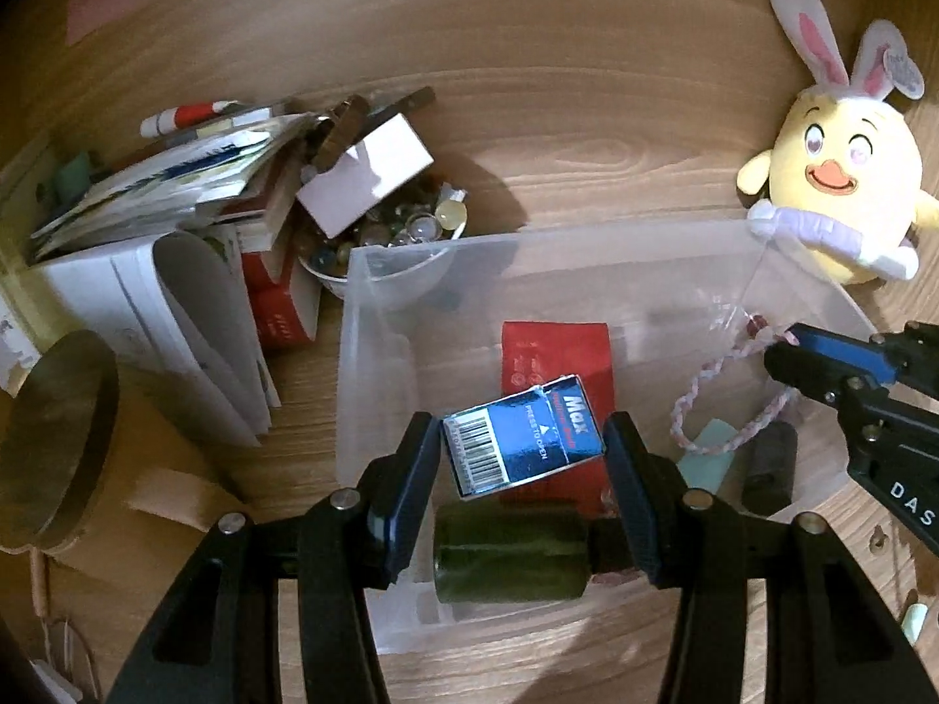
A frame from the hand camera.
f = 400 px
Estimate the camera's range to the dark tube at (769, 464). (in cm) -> Around 15.5 centimeters.
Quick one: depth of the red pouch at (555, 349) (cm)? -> I'd say 19.8 centimeters.
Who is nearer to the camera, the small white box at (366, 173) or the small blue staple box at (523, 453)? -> The small blue staple box, I think.
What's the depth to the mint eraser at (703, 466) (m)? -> About 0.170 meters.
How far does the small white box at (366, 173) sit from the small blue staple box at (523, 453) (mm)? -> About 161 millimeters, straight-line.
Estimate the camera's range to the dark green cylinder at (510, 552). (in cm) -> Depth: 11.8 centimeters.
